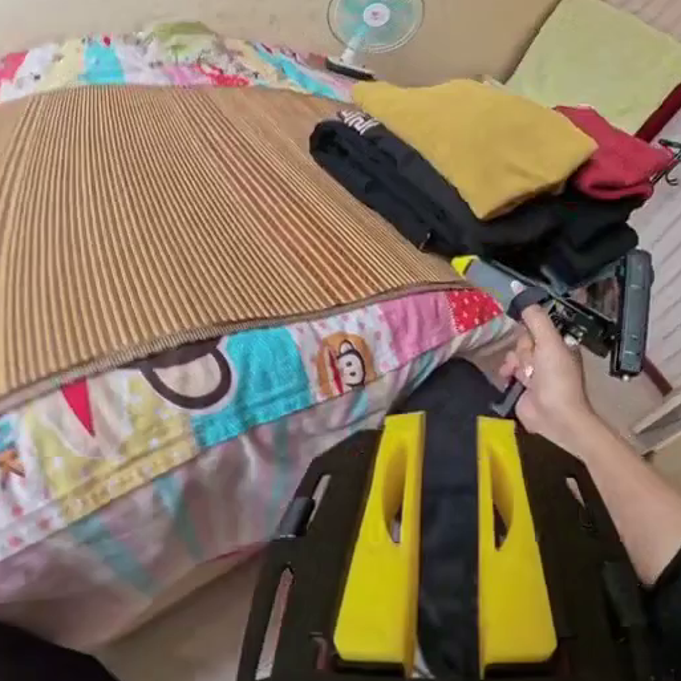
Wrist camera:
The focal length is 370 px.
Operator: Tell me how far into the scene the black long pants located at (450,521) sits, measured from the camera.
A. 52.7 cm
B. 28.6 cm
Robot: B
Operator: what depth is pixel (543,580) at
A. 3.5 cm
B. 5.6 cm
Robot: B
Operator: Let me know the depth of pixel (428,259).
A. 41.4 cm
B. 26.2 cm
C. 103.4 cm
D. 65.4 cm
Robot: A
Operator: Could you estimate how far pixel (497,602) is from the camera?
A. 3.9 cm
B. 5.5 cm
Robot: B
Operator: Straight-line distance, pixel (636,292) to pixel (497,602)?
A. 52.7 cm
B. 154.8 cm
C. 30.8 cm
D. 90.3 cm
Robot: A
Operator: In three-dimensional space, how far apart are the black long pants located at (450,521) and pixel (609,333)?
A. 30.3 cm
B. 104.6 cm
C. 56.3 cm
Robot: A
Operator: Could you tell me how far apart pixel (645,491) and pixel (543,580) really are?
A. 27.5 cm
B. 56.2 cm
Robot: A
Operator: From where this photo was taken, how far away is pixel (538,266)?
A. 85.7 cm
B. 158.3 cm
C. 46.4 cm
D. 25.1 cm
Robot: C
